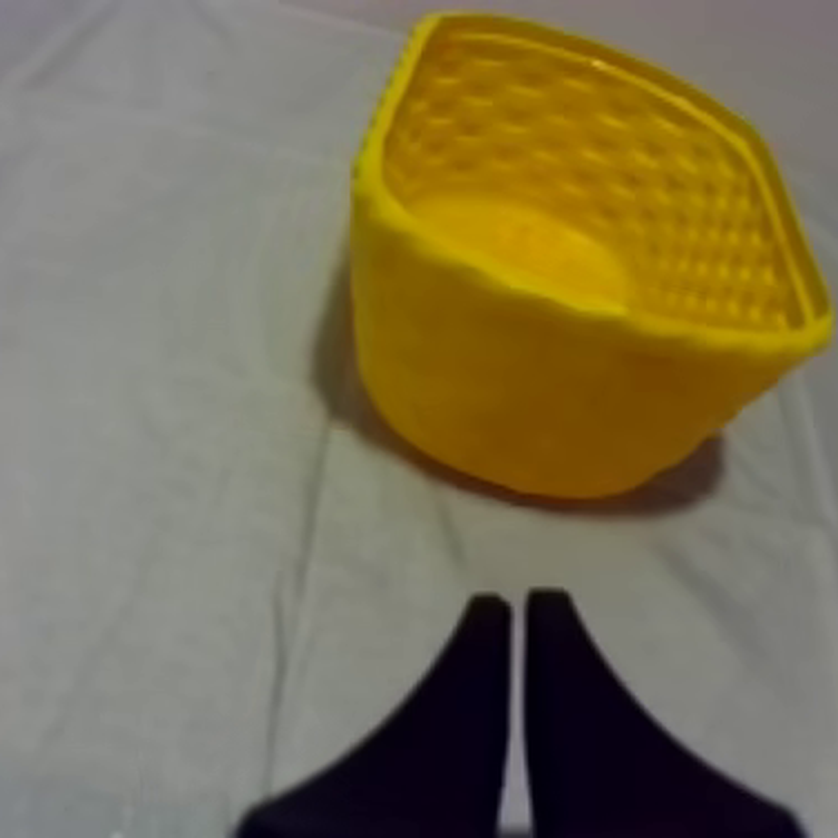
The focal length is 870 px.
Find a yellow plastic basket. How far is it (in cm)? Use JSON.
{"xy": [640, 348], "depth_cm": 25.0}
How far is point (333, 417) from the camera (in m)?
0.32
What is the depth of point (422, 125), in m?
0.37
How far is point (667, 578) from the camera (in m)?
0.33
